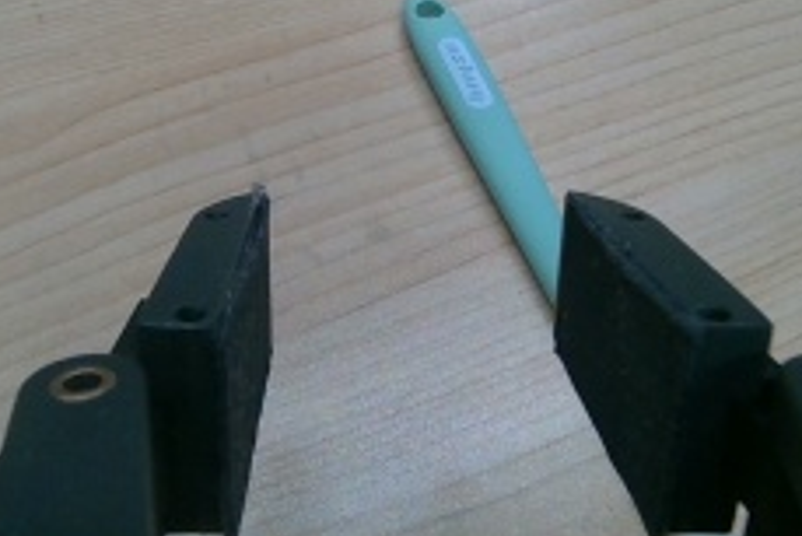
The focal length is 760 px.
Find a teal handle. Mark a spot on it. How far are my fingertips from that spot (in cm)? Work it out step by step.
Where the fingertips would meet: pixel (401, 260), depth: about 11.4 cm
Teal handle: pixel (453, 61), depth: about 19.1 cm
Forward = object depth - fingertip depth = 19.1 - 11.4 = 7.7 cm
Right of the fingertips: about 2.0 cm
Down from the fingertips: about -4.5 cm
Total distance = sqrt(forward^2 + right^2 + down^2) = sqrt(7.7^2 + 2.0^2 + (-4.5)^2) = 9.1 cm
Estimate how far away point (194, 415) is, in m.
0.073
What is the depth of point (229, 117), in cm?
19.2
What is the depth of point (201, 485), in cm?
7.6
